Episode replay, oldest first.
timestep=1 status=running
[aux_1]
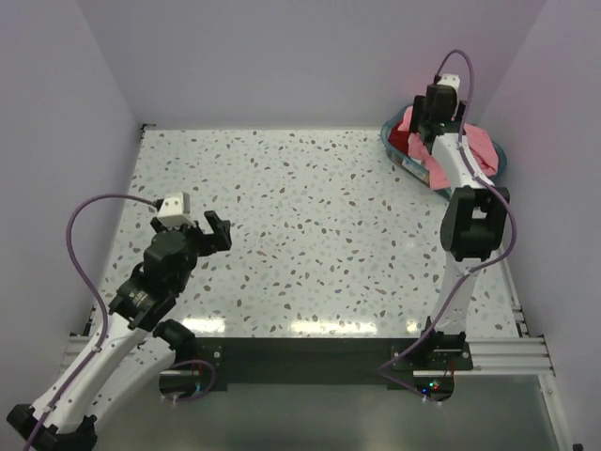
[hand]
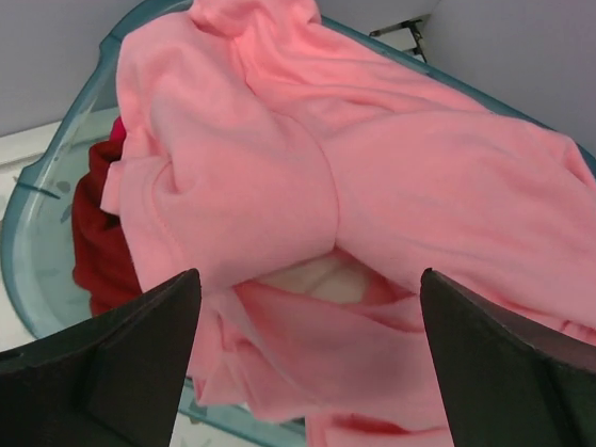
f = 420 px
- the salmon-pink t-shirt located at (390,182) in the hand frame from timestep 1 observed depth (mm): 190
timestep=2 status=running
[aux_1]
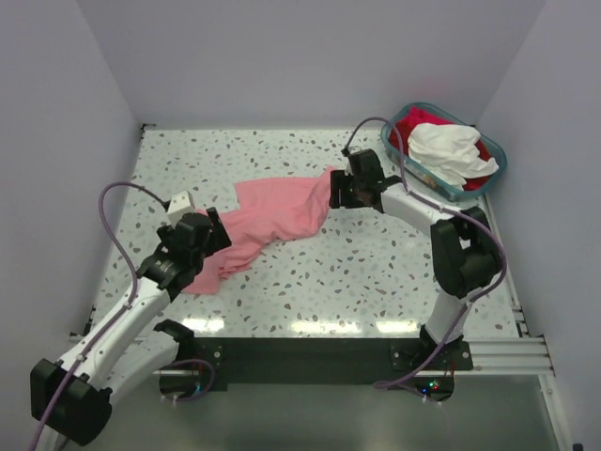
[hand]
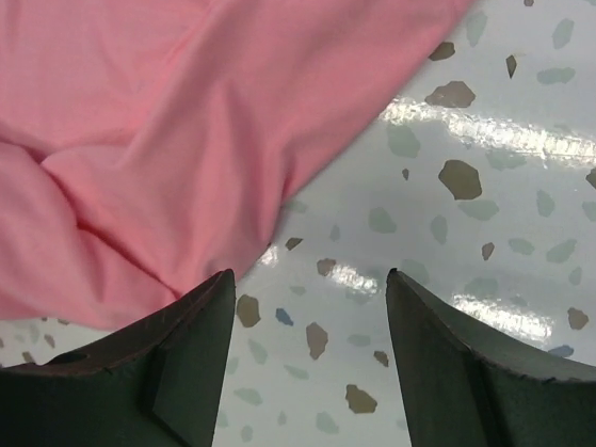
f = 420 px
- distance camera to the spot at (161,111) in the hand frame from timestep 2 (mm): 191
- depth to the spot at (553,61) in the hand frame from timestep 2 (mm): 173
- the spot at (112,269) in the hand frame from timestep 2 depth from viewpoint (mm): 224
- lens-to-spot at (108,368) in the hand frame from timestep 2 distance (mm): 65
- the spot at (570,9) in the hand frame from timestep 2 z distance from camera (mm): 168
